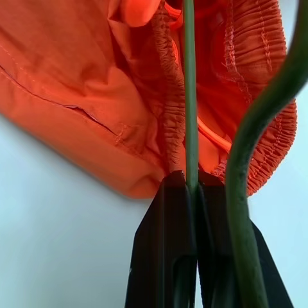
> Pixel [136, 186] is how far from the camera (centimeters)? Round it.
Approximately 14 centimeters.
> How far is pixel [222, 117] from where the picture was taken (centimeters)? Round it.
Approximately 16 centimeters.
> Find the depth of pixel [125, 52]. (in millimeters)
Approximately 139 millimeters.
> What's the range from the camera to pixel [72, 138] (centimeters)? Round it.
Approximately 13 centimeters.
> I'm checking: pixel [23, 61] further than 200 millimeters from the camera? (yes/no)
No.
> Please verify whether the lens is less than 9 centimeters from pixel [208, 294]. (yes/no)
Yes.
